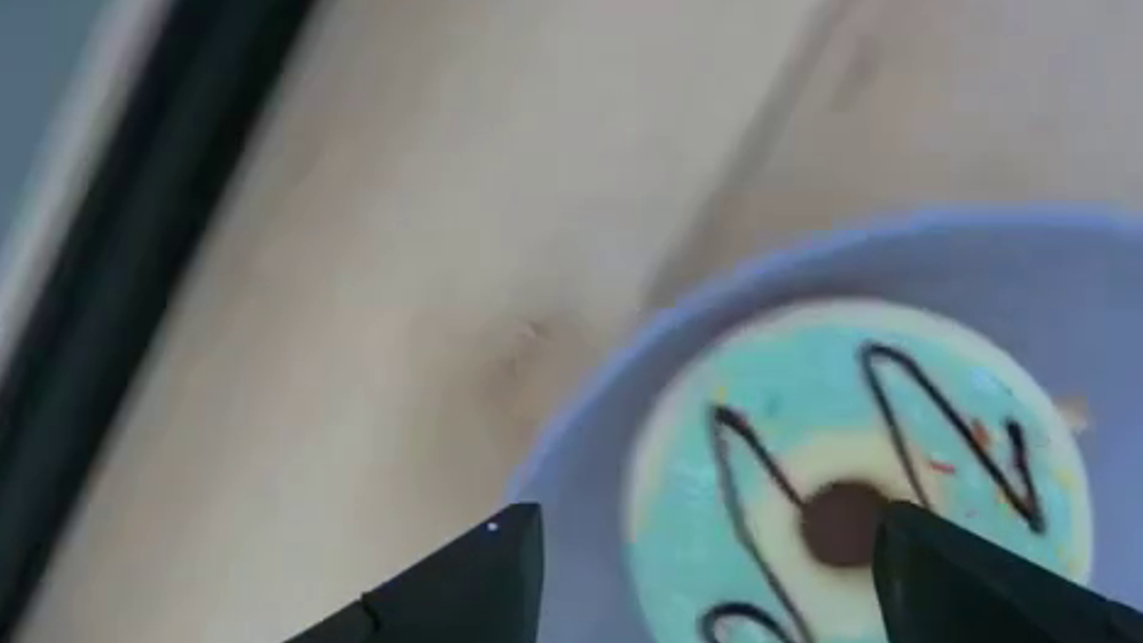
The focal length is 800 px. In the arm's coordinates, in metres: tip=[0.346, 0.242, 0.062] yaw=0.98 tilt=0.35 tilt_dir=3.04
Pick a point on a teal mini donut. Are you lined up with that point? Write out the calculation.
Teal mini donut: pixel (850, 407)
Spot straight below the gripper: (728, 517)
Gap right in the picture ≈ 0.019 m
Gap up in the picture ≈ 0.019 m
Picture right, in the arm's axes = (cos(yaw), sin(yaw)) = (cos(0.98), sin(0.98)) = (0.557, 0.830)
Picture up, in the arm's axes = (-sin(yaw), cos(yaw)) = (-0.830, 0.557)
Move = gap right × picture right + gap up × picture up = 0.019 × (0.557, 0.830) + 0.019 × (-0.830, 0.557) = (-0.005, 0.026) m
Target = tip + move = (0.346, 0.242) + (-0.005, 0.026) = (0.341, 0.268) m
Distance to move = √((-0.005)² + 0.026²) = 0.026 m
Lined up (within 0.02 m)? 0.026 ≥ 0.02, so no
